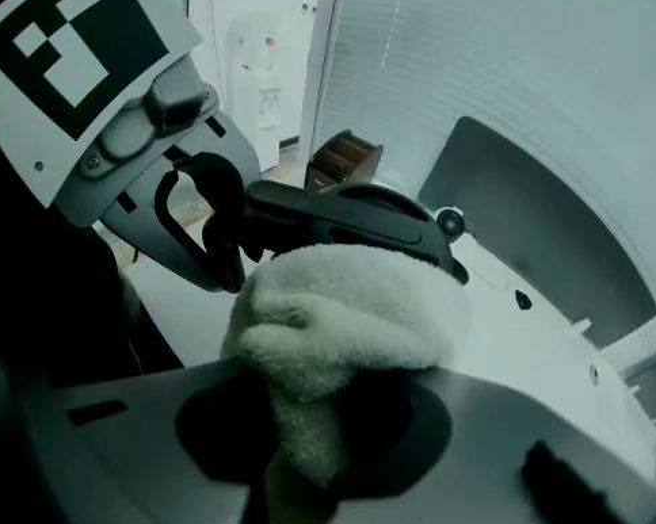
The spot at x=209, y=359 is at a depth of 22.7 cm.
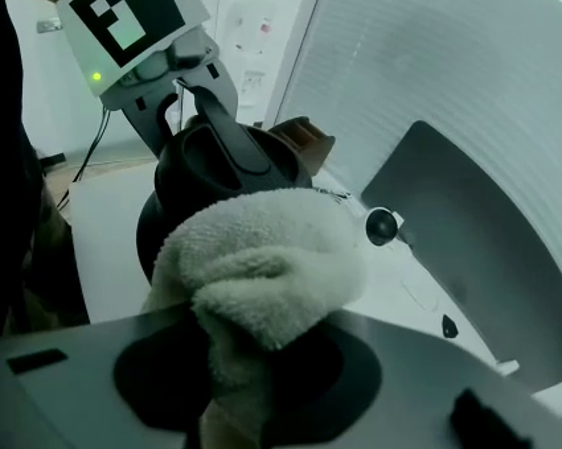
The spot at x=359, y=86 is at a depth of 43.1 cm.
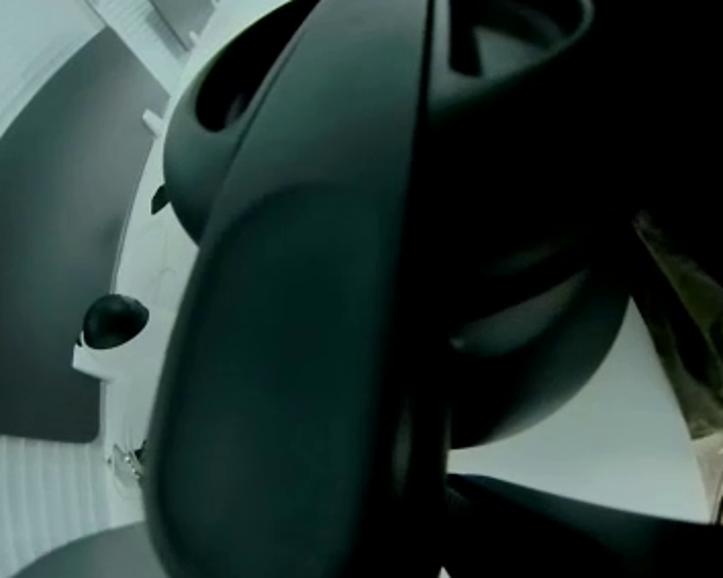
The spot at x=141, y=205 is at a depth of 50.0 cm.
